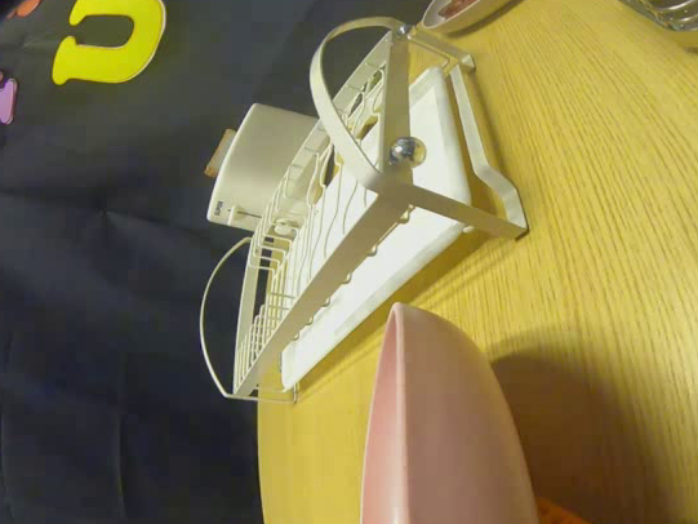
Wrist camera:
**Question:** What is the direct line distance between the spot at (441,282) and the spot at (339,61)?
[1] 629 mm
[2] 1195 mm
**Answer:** [1]

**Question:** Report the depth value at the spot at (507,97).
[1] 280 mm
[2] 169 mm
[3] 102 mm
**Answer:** [1]

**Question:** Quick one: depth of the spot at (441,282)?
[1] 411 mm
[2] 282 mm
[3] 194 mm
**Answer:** [2]

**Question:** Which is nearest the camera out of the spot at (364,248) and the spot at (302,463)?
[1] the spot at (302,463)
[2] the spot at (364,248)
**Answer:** [2]

